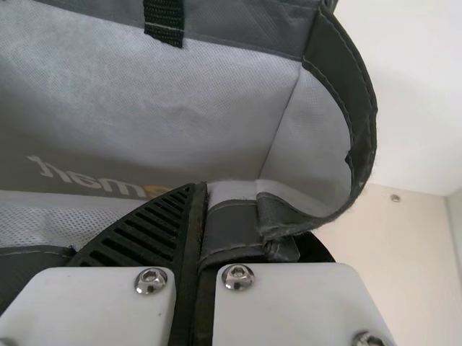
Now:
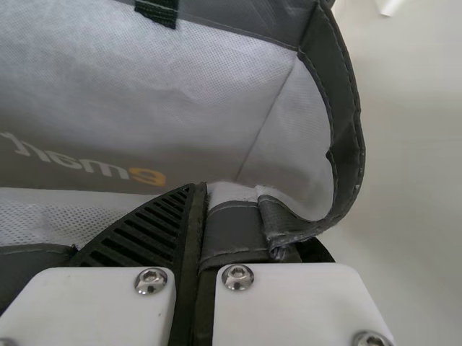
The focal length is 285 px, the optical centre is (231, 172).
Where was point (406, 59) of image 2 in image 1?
out of view
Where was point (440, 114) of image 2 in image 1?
out of view
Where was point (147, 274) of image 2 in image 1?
on the gripper
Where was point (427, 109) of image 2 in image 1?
out of view
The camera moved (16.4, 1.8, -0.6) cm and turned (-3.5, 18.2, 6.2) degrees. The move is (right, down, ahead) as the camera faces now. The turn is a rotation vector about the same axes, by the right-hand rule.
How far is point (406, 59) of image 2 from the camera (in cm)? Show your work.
In image 1: out of view, so can't triangulate
Estimated depth ~ 33.2 cm
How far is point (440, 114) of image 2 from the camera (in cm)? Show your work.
In image 1: out of view, so can't triangulate
Estimated depth ~ 29.3 cm
